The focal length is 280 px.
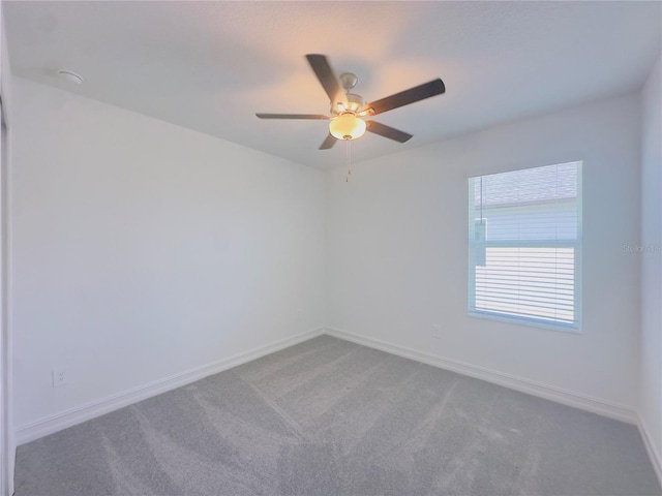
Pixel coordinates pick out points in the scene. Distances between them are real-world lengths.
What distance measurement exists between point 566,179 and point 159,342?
150 inches

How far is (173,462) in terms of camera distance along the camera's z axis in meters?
1.73

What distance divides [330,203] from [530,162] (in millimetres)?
2424

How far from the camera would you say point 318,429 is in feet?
6.72

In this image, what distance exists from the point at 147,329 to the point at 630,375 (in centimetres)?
389

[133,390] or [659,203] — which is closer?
[659,203]

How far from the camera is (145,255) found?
246 centimetres

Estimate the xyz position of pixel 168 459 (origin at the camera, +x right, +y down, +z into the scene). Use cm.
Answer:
(-101, 132, 176)

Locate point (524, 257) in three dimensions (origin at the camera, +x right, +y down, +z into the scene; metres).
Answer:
(1.78, 0.09, 2.59)

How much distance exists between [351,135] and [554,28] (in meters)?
1.17

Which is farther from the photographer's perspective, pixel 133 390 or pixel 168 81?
pixel 133 390

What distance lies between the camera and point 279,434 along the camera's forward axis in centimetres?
199

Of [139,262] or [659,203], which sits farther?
[139,262]

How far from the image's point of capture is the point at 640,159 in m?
2.07

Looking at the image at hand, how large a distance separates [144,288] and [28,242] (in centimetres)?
79

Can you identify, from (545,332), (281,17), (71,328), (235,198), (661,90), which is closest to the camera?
(281,17)

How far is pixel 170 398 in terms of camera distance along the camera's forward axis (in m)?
2.44

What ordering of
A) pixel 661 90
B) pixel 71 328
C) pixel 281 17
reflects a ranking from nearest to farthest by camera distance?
pixel 281 17
pixel 661 90
pixel 71 328

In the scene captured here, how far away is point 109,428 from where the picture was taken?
2.04 m

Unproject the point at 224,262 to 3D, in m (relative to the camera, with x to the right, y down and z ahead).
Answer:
(-1.14, 0.16, 3.04)

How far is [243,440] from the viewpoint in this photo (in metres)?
1.93

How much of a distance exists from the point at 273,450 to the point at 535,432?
6.03 ft

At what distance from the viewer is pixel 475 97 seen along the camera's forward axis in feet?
7.04
